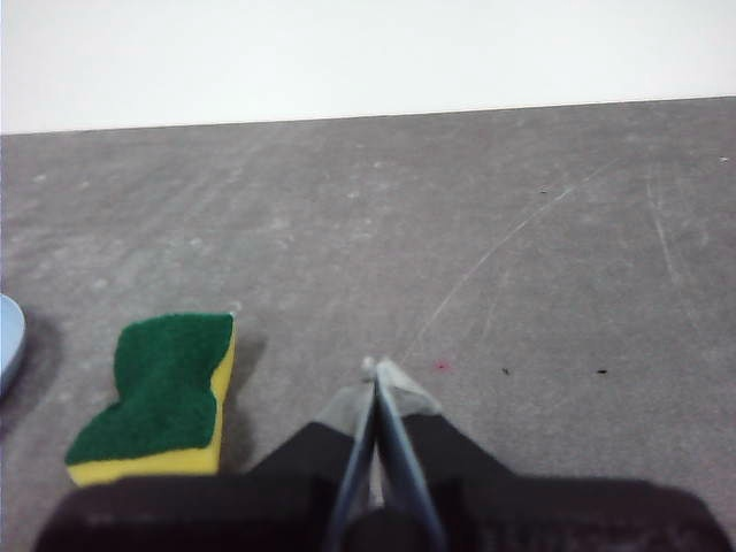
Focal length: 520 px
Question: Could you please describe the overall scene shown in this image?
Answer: The image shows a worn grey surface against a plain white background, with a green and yellow sponge resting towards the lower left. Part of a rounded, pale blue object is visible at the left edge. The fingers of a gripper extend into view from the bottom of the frame.

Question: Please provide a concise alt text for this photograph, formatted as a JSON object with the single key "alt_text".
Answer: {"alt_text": "A green and yellow sponge on a scuffed grey surface, viewed from above a robotic gripper, with part of a pale blue object at the left edge."}

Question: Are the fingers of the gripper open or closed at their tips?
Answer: Closed, or very nearly so.

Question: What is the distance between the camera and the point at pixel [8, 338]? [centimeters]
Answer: Approximately 34.1 centimetres.

